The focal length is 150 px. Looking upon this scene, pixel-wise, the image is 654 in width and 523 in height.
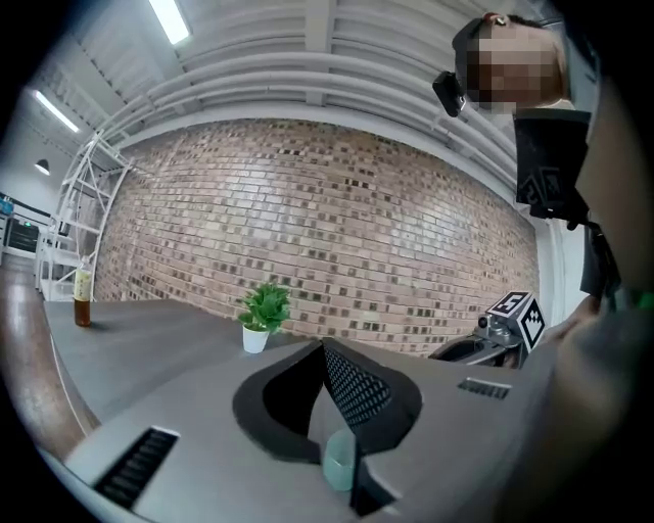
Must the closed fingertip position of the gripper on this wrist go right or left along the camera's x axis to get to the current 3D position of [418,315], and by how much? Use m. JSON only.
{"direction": "right", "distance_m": 0.587}

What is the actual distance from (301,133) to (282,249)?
96.3 centimetres

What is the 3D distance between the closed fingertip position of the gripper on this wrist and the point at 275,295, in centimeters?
51.8

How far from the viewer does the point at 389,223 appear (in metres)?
0.953

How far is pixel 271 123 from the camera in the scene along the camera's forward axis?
1016mm

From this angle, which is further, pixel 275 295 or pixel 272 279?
pixel 272 279

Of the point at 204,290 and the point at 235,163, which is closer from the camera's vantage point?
the point at 204,290

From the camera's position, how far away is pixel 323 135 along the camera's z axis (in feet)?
3.363

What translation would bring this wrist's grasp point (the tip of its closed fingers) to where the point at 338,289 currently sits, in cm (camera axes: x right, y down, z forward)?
(6.2, 11.3, 75.7)

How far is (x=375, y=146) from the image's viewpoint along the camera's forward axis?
1.048m

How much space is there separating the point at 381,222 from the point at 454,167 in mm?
1129

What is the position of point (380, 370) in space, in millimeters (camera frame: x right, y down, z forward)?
(26, 53, 63)

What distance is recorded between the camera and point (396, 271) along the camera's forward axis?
2.987ft

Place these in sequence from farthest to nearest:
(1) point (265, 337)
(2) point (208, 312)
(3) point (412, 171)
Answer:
(3) point (412, 171)
(2) point (208, 312)
(1) point (265, 337)

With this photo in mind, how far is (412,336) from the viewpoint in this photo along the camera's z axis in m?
0.859

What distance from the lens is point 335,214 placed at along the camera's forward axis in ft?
3.053

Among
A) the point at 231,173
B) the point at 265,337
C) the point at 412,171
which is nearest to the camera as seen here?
the point at 265,337

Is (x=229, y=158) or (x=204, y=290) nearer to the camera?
(x=204, y=290)

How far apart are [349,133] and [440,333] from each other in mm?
1685

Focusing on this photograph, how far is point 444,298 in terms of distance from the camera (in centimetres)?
91.2

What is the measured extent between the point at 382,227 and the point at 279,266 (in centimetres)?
67.9

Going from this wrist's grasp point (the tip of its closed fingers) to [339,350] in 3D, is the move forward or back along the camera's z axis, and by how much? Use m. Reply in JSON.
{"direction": "back", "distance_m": 0.019}

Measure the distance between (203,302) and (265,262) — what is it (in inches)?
18.86

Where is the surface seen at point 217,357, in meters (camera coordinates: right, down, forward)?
(-0.364, 0.323, 0.401)

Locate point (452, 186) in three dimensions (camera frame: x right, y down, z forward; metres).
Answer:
(1.114, -0.658, 1.066)

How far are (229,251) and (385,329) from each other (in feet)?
3.465

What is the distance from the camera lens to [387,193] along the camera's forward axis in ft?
3.232
